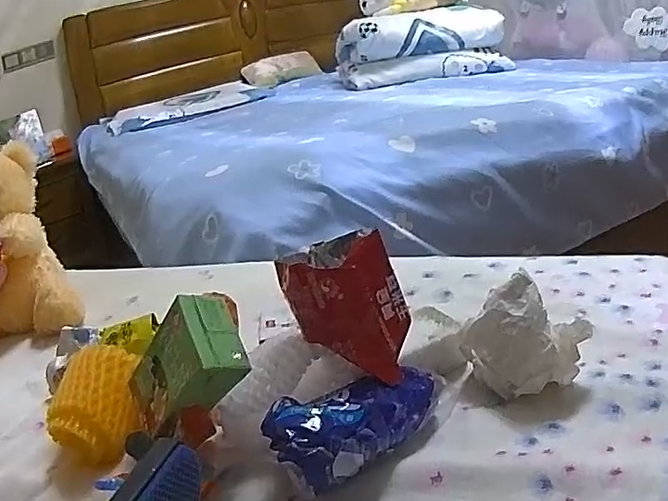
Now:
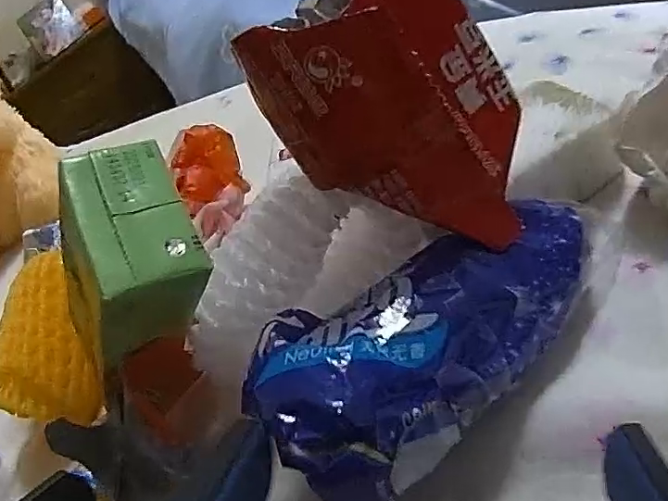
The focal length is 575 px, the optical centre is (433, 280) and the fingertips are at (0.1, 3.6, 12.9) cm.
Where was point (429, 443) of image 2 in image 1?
[351, 457]
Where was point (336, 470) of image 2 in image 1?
[309, 457]
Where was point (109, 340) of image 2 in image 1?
[184, 396]
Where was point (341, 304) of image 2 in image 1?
[312, 398]
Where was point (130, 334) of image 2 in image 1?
[195, 395]
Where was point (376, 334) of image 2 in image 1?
[333, 407]
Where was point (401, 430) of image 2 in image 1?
[340, 445]
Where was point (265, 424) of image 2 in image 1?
[275, 436]
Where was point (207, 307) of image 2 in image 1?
[235, 392]
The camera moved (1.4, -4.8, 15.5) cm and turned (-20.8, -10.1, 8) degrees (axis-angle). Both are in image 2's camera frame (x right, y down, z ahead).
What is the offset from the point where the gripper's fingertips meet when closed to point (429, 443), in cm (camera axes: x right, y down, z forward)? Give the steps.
Match in image 1: (351, 457)
Lens distortion: small
Without the rotation = (351, 457) rotated by (20.8, 10.1, -8) degrees = (465, 245)
Shift in y = 245 - 443 = -198 px
Pixels from centre = 245 - 280 = -35 px
Depth = (focal length * move down - pixels from centre * move ahead) / shift = (575 * (-4.8) - (-35) * 15.5) / (-198) = (-2760 - (-542.5)) / (-198) = -2217.5 / (-198) = 11.2 cm
Right of the camera = (x - centre x) * depth / focal length = (429 - 433) * 11.2 / 575 = -0.1 cm
Down from the camera = (y - centre y) * depth / focal length = (443 - 280) * 11.2 / 575 = 3.2 cm
Offset = (right, down, depth) - fingertips = (-0.1, 3.2, 11.2) - (0.1, 3.6, 12.9) = (-0.2, -0.4, -1.7) cm
Would the fingertips close on that exact spot? yes
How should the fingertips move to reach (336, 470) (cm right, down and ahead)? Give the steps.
Match in image 1: (309, 457)
Lens distortion: small
Without the rotation = (309, 457) rotated by (20.8, 10.1, -8) degrees = (426, 249)
Shift in y = 249 - 470 = -221 px
Pixels from centre = 249 - 280 = -31 px
Depth = (focal length * move down - pixels from centre * move ahead) / shift = (575 * (-4.8) - (-31) * 15.5) / (-221) = (-2760 - (-480.5)) / (-221) = -2279.5 / (-221) = 10.3 cm
Right of the camera: about -1.8 cm
Down from the camera: about 3.6 cm
Offset = (right, down, depth) - fingertips = (-1.8, 3.6, 10.3) - (0.1, 3.6, 12.9) = (-1.9, 0.0, -2.6) cm
Would the fingertips close on that exact spot? maybe
